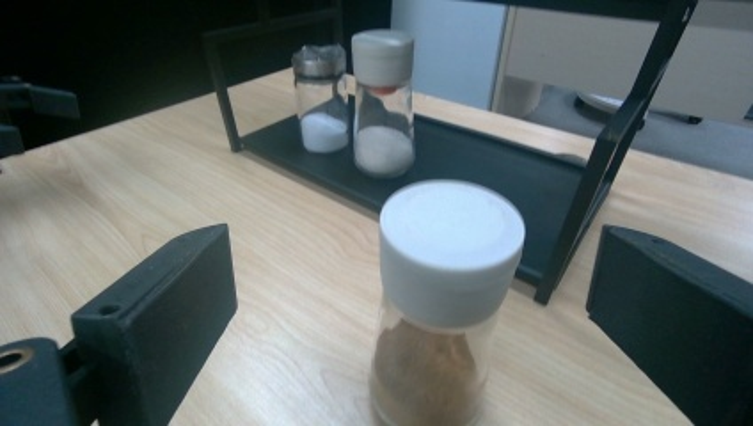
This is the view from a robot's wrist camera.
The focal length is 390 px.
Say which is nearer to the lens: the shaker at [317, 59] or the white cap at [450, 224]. the white cap
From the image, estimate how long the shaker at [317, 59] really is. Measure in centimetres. approx. 12.2 centimetres
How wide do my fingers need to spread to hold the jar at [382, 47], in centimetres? approx. 5.7 centimetres
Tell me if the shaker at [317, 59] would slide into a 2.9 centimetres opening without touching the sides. nope
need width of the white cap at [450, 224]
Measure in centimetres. approx. 5.8 centimetres
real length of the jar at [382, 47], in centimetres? approx. 14.8 centimetres
